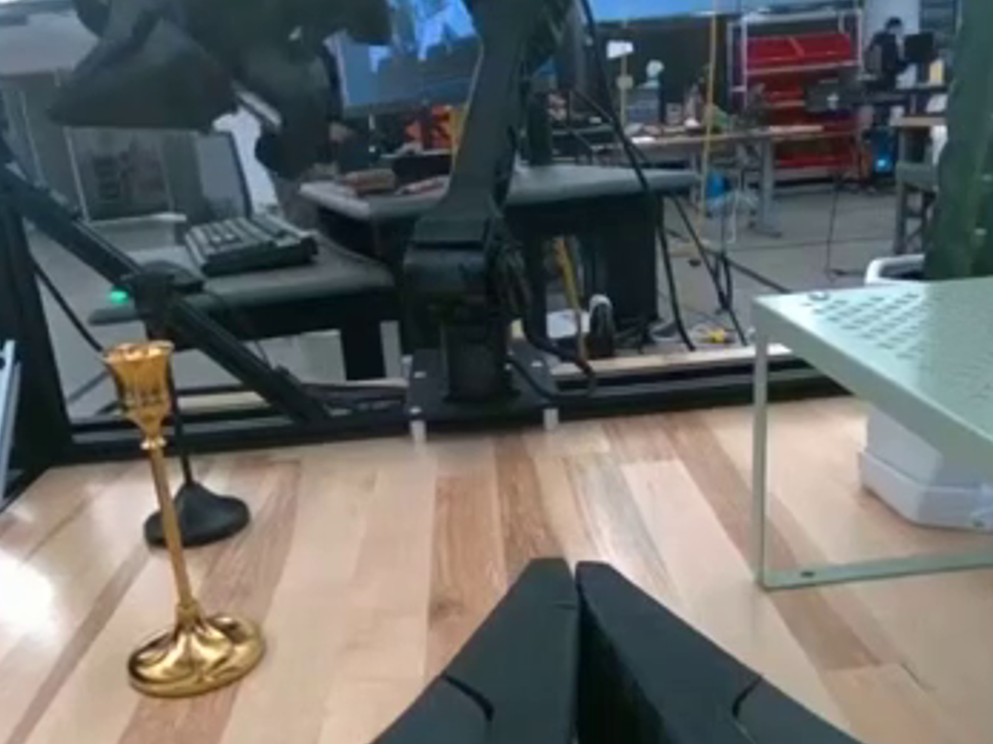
Query: lateral delta fingertips to the gold holder @ (201, 653)
Tell me briefly.
Result: For the gold holder @ (201, 653): 148mm to the left.
Query: How far forward along the gripper's pointing direction does the gold holder @ (201, 653) sit relative to the gripper's fingertips? Tell me briefly.
Result: Still 290mm.
